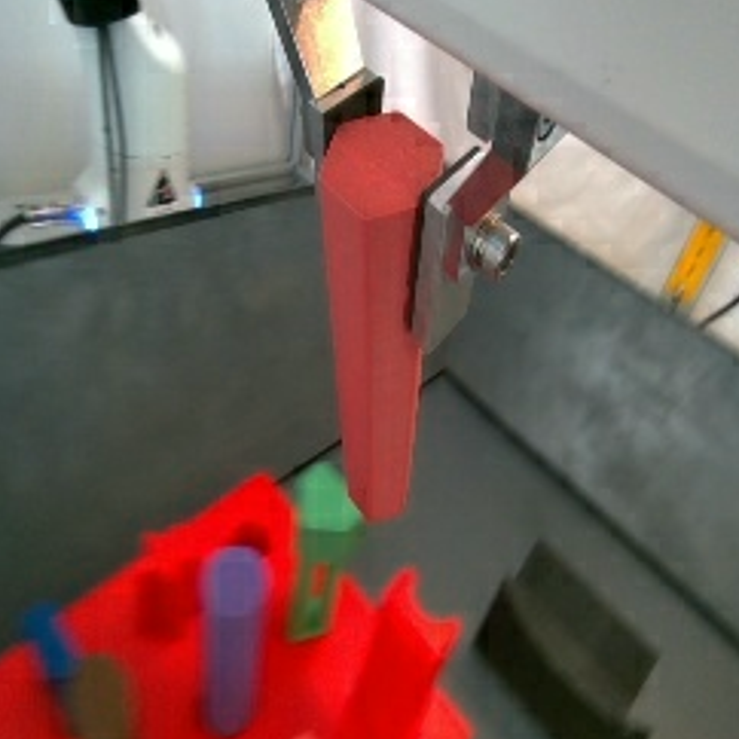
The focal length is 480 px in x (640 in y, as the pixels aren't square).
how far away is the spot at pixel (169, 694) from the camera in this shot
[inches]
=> approximately 11.8 in
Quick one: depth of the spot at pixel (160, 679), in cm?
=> approximately 30.4 cm
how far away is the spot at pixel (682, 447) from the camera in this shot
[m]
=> approximately 0.541 m
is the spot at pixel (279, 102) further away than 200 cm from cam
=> no
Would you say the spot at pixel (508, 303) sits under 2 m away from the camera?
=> yes
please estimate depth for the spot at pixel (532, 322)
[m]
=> approximately 0.635 m
